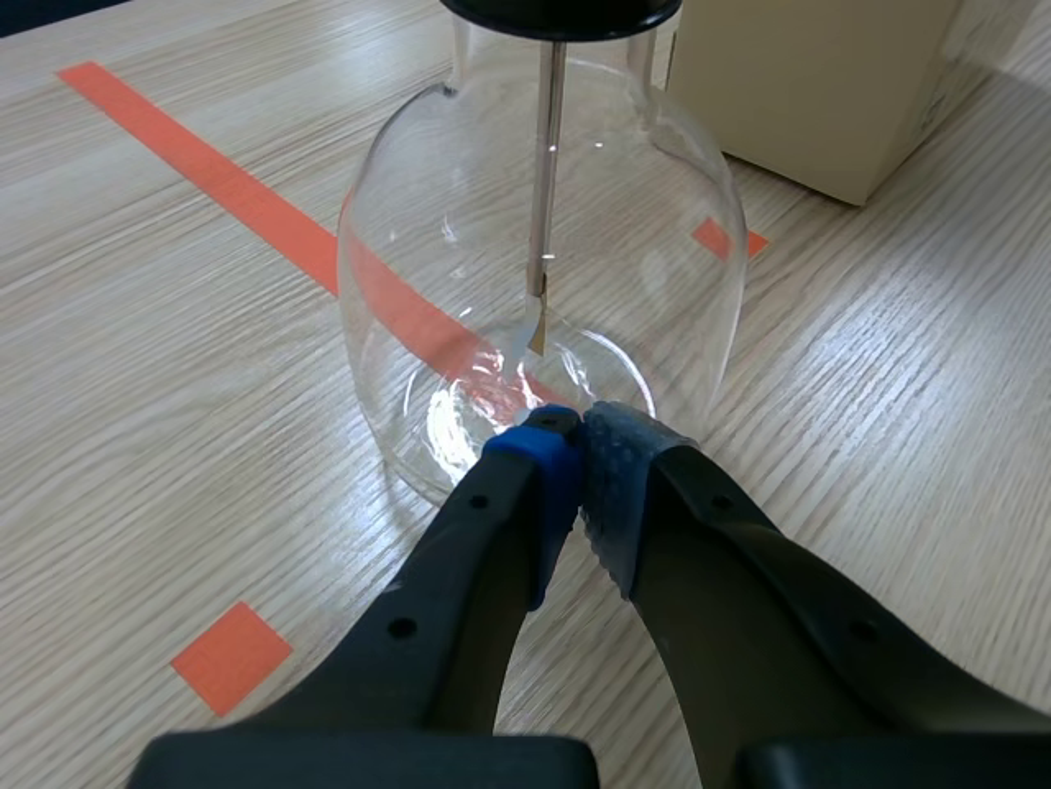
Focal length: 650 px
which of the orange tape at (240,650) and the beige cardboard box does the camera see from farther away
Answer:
beige cardboard box
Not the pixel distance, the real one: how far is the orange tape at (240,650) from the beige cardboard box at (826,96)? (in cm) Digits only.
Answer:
26.5
